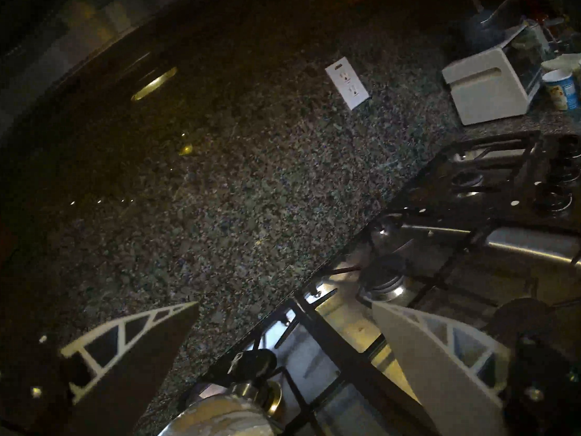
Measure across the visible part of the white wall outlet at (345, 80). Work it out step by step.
True size ≈ 11.1 cm
Edge pixels: (334, 62), (360, 103)
Size in the image = sqrt((360 - 334)^2 + (103 - 62)^2) = 49 px
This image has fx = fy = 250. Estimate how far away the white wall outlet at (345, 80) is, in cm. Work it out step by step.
Depth = focal length * true size / size in the image = 250 * 11.1 / 49 = 56.6 cm
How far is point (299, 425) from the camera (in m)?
0.29
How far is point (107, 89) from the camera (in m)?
0.41
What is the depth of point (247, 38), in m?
0.48
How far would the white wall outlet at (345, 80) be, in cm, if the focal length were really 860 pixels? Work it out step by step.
Depth = focal length * true size / size in the image = 860 * 11.1 / 49 = 194.8 cm
